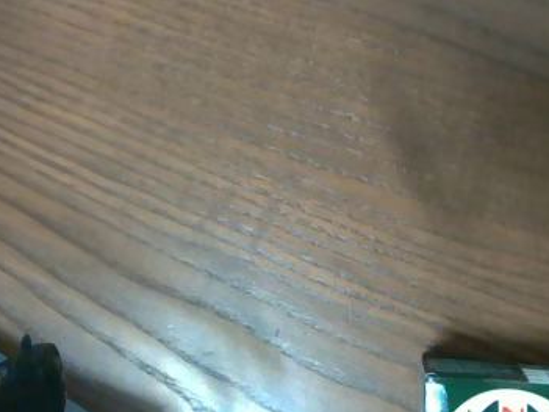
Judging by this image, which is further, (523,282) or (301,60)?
(301,60)

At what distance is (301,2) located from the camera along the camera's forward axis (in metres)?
0.226

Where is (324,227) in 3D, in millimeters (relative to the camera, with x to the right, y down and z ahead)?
(22, 9, 219)

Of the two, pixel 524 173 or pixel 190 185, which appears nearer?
pixel 524 173

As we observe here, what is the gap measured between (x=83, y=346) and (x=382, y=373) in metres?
0.138

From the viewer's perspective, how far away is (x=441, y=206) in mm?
208

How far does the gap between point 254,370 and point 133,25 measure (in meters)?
0.169

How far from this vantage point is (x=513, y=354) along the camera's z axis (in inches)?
7.84

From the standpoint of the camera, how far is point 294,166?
0.223m

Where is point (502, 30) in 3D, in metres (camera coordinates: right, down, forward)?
(0.096, -0.073, 0.204)

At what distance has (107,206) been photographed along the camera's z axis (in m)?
0.244

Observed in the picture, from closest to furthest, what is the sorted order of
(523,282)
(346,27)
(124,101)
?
(523,282)
(346,27)
(124,101)

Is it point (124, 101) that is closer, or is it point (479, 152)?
point (479, 152)

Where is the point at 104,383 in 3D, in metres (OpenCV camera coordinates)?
(-0.078, 0.082, 0.240)

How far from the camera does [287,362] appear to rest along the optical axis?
22.1cm

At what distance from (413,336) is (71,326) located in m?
0.158

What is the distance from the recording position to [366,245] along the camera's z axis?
0.215 metres

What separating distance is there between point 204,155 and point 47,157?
3.13 inches

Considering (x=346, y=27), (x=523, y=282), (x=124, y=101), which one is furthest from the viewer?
(x=124, y=101)

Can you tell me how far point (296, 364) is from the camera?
22.0 centimetres

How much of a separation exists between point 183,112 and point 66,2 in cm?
8.4

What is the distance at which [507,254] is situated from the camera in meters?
0.201

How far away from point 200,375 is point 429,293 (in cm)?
10.7
